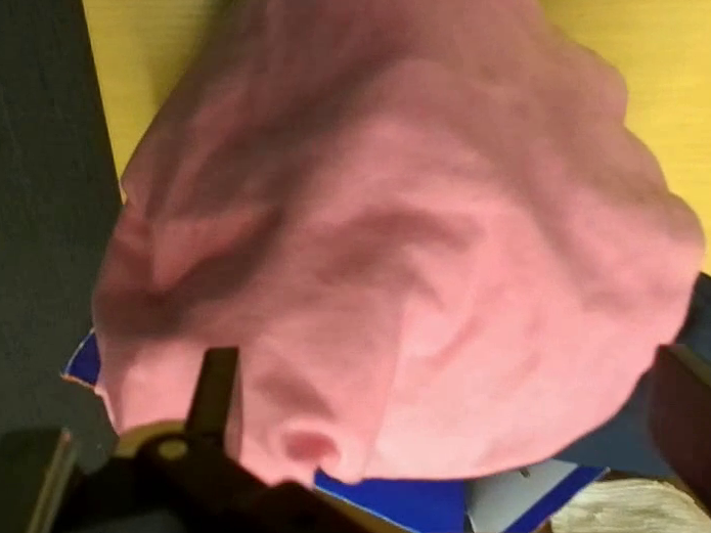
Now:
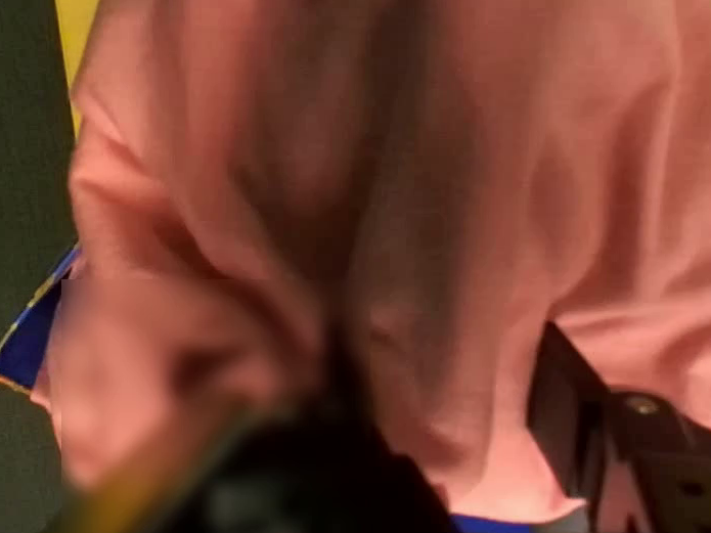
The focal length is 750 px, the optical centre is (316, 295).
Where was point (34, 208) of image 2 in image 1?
[77, 161]
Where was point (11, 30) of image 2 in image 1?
out of view
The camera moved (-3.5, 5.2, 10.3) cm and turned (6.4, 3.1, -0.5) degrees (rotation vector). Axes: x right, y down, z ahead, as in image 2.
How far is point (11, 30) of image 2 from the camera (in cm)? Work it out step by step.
Same point in image 1: out of view, so can't triangulate
Depth ≈ 111.6 cm
